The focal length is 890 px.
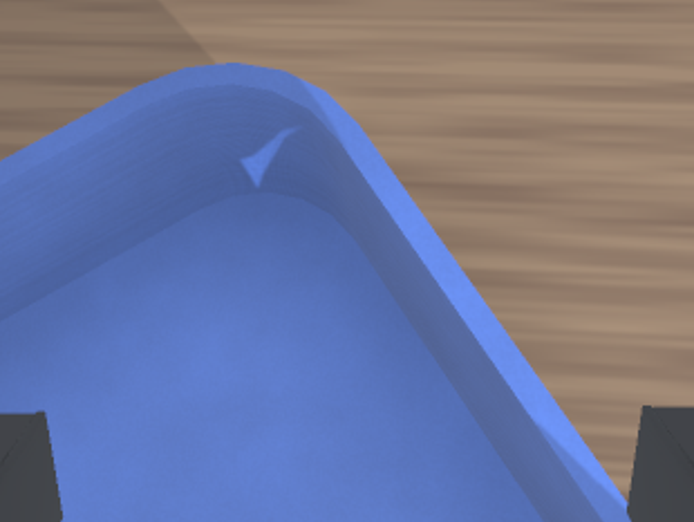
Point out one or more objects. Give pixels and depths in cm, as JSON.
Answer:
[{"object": "tray", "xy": [198, 422], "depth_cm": 20.5}]

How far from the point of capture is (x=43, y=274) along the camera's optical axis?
0.21 m

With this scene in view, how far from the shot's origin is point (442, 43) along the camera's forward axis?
9.73 inches

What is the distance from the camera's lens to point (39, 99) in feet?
0.82

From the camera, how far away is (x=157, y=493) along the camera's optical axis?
0.20m

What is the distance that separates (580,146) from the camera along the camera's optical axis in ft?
0.76

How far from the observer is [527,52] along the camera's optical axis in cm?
24.4

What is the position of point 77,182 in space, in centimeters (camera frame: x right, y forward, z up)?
(-5.8, 19.5, 1.7)

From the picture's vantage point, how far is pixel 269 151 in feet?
0.69

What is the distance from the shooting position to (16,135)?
0.809 ft

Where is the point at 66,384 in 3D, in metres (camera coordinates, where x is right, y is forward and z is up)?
(-0.068, 0.212, -0.030)

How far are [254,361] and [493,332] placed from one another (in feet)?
0.23
